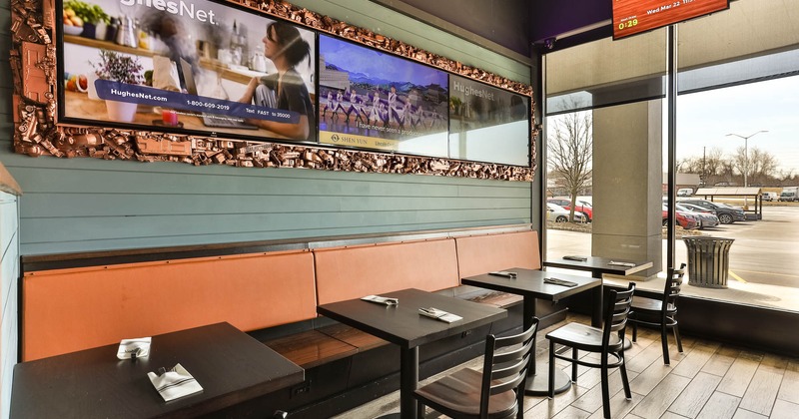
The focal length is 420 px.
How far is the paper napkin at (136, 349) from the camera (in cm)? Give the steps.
Edges: (117, 349), (150, 347)
Physical size ≈ 13.9 cm
Size in the image = √((150 - 117)² + (349 - 347)²) = 33 px
Distance = focal length × physical size / size in the image = 420 × 13.9 / 33 = 176.9 cm
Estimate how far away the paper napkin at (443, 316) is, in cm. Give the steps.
Edges: (419, 308), (458, 320)
Physical size ≈ 22.5 cm
Size in the image = √((458 - 419)² + (320 - 308)²) = 41 px
Distance = focal length × physical size / size in the image = 420 × 22.5 / 41 = 230.5 cm
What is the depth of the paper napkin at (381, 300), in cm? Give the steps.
Edges: (361, 297), (398, 303)
Physical size ≈ 23.3 cm
Size in the image = √((398 - 361)² + (303 - 297)²) = 37 px
Distance = focal length × physical size / size in the image = 420 × 23.3 / 37 = 264.5 cm
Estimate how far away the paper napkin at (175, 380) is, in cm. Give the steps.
Edges: (147, 373), (203, 390)
Physical size ≈ 19.9 cm
Size in the image = √((203 - 147)² + (390 - 373)²) = 59 px
Distance = focal length × physical size / size in the image = 420 × 19.9 / 59 = 141.7 cm
